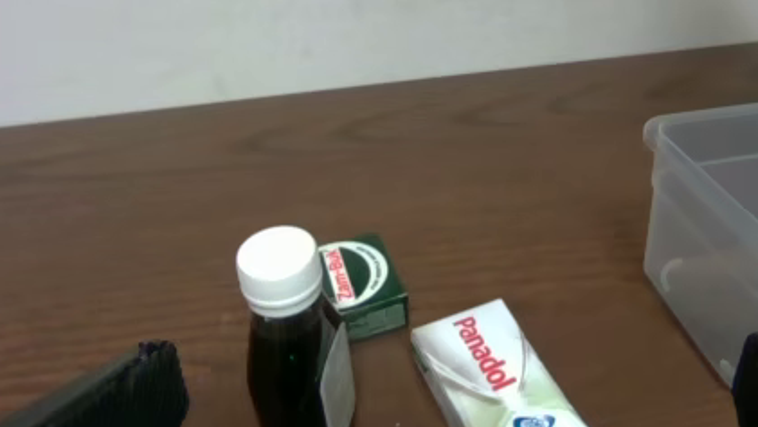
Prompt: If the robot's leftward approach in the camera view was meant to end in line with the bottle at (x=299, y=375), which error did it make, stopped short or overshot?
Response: stopped short

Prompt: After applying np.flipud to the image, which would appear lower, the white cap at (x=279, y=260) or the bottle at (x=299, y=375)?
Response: the white cap

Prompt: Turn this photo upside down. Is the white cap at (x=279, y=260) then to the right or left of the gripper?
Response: right

